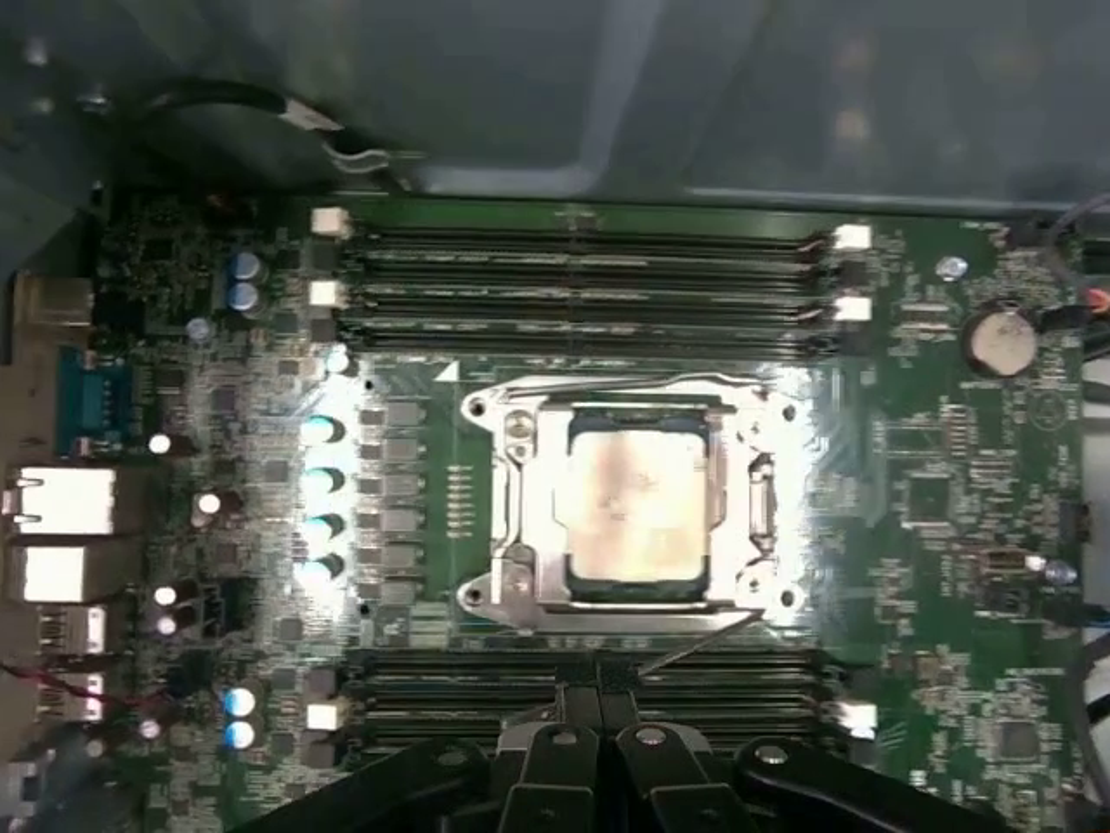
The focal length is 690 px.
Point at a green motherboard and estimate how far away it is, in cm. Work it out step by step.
Position in the image: (503, 438)
Opposite edges: (162, 513), (1081, 513)
Span in pixels = 1081 − 162 = 919 px
True span ≈ 28.3 cm
Depth = focal length × true span / span in pixels = 690 × 28.3 / 919 = 21.2 cm
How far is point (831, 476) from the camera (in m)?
0.21
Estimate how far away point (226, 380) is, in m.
0.20
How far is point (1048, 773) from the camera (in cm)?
21.3
